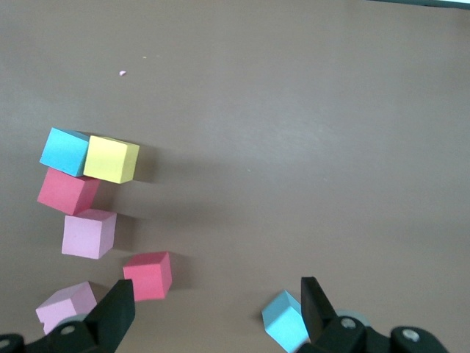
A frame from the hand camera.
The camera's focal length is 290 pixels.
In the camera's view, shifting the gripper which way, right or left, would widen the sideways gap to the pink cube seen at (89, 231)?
right

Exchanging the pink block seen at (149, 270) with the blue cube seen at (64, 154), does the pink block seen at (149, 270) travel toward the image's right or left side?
left

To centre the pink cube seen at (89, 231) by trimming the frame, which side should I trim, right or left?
right

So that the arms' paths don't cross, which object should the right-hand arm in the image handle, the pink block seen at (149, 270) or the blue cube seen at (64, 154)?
the pink block

